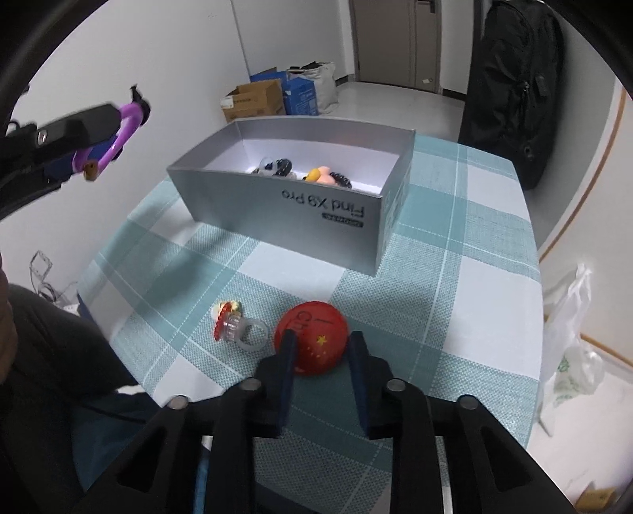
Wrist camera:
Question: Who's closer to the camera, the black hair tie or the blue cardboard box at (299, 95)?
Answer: black hair tie

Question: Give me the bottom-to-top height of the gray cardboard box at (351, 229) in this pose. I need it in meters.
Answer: 0.061

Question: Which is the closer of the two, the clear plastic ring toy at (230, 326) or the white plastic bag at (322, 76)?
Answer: clear plastic ring toy

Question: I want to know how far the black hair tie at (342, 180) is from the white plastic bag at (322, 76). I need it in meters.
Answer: 1.463

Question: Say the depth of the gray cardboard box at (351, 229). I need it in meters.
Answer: 0.128

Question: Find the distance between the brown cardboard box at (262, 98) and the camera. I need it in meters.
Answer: 0.847

